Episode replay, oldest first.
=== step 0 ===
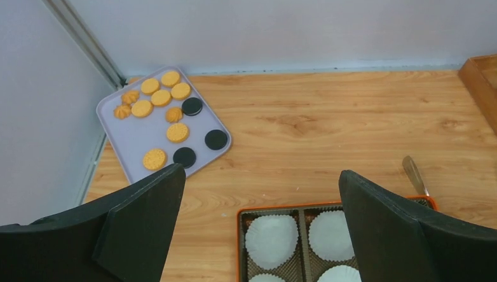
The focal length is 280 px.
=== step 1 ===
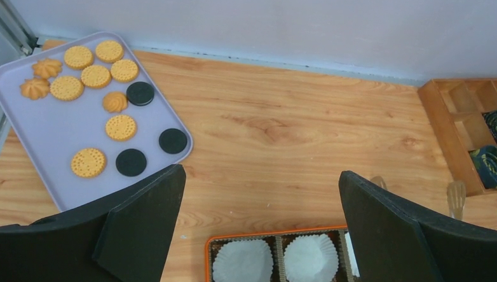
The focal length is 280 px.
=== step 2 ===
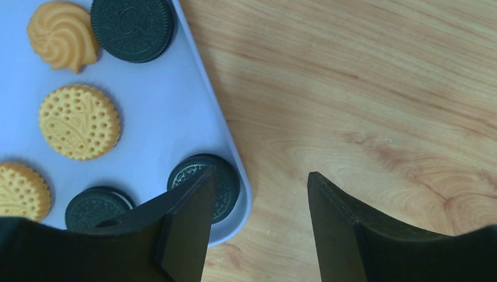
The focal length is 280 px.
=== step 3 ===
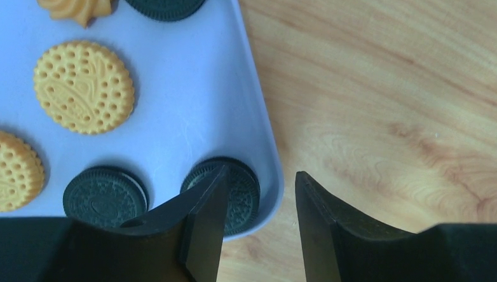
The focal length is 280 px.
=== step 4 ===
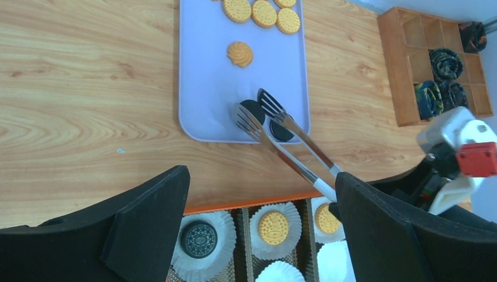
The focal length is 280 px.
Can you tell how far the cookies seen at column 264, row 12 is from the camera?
Measured from the camera, the cookies seen at column 264, row 12 are 460 millimetres away.
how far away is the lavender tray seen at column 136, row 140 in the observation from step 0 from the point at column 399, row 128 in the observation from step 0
Straight-line distance, the point at column 399, row 128 in the observation from step 0 to the lavender tray seen at column 136, row 140 in the observation from step 0: 563 millimetres.
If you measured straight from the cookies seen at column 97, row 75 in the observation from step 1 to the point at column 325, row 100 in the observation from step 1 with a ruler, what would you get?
The direct distance between the cookies seen at column 97, row 75 in the observation from step 1 and the point at column 325, row 100 in the observation from step 1 works out to 441 millimetres.
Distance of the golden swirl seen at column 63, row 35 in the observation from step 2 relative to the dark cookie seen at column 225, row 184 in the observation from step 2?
The real-world distance between the dark cookie seen at column 225, row 184 in the observation from step 2 and the golden swirl seen at column 63, row 35 in the observation from step 2 is approximately 130 millimetres.
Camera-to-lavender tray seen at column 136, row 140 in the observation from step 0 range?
The distance from the camera to the lavender tray seen at column 136, row 140 in the observation from step 0 is 614 millimetres.
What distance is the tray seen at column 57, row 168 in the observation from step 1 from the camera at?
Measured from the camera, the tray seen at column 57, row 168 in the observation from step 1 is 436 millimetres away.
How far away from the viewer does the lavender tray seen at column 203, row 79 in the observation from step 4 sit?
The lavender tray seen at column 203, row 79 in the observation from step 4 lies at roughly 406 millimetres from the camera.
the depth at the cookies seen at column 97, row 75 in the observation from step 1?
Looking through the camera, the cookies seen at column 97, row 75 in the observation from step 1 is about 498 millimetres away.
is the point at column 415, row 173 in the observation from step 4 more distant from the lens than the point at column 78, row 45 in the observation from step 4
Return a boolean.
false
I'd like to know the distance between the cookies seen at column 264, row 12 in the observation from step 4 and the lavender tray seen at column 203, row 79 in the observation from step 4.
The distance from the cookies seen at column 264, row 12 in the observation from step 4 to the lavender tray seen at column 203, row 79 in the observation from step 4 is 166 millimetres.
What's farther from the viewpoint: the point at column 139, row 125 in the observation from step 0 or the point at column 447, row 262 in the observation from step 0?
For the point at column 139, row 125 in the observation from step 0 versus the point at column 447, row 262 in the observation from step 0, the deeper object is the point at column 139, row 125 in the observation from step 0.
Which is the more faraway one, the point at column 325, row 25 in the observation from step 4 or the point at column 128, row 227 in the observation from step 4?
Between the point at column 325, row 25 in the observation from step 4 and the point at column 128, row 227 in the observation from step 4, the one lying at greater depth is the point at column 325, row 25 in the observation from step 4.
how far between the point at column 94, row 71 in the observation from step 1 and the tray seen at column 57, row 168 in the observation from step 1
The direct distance between the point at column 94, row 71 in the observation from step 1 and the tray seen at column 57, row 168 in the observation from step 1 works out to 181 millimetres.
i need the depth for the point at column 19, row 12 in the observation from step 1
Relative to the camera, the point at column 19, row 12 in the observation from step 1 sits at a depth of 495 millimetres.
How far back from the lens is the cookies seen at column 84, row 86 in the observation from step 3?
The cookies seen at column 84, row 86 in the observation from step 3 lies at roughly 142 millimetres from the camera.
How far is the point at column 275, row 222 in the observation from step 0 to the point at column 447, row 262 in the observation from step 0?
The point at column 275, row 222 in the observation from step 0 and the point at column 447, row 262 in the observation from step 0 are 419 millimetres apart.
